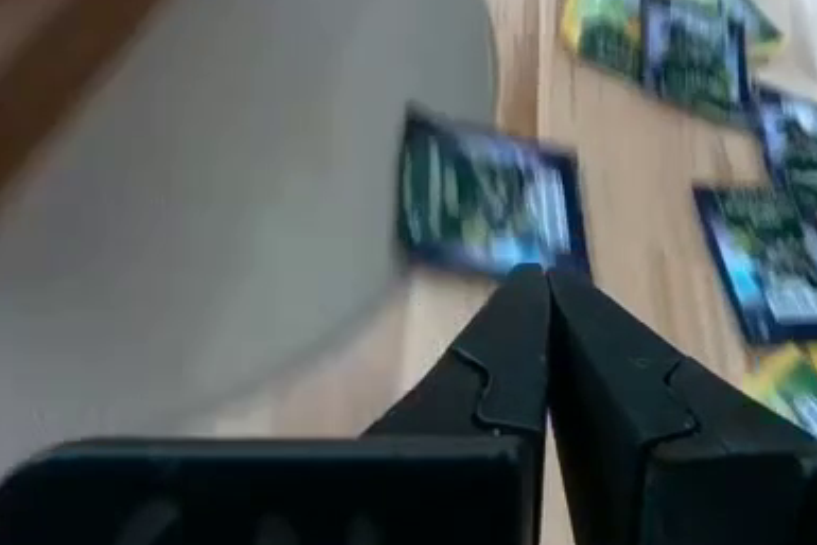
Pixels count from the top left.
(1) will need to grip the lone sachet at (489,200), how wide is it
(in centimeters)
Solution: Edge to edge, the lone sachet at (489,200) spans 7.2 centimeters.
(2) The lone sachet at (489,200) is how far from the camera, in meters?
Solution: The distance from the camera to the lone sachet at (489,200) is 0.258 meters.
